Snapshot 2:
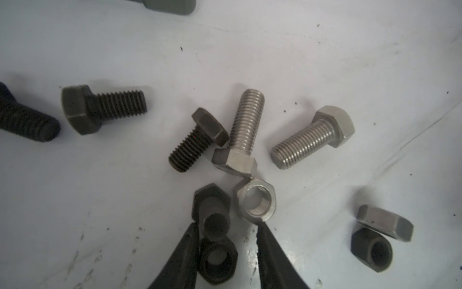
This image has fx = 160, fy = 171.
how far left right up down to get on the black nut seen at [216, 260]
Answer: 0.6cm left, then 1.5cm down.
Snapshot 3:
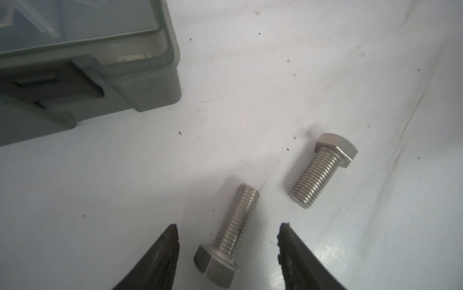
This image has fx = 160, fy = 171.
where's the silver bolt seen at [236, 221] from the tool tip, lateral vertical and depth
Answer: 0.5cm right, then 0.7cm up, then 0.3cm forward.
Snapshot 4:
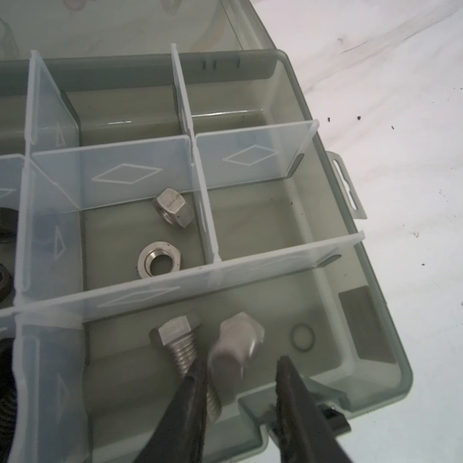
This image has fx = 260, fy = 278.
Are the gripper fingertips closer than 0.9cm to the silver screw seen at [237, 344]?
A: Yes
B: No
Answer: B: No
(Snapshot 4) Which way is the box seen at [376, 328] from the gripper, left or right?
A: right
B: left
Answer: A: right
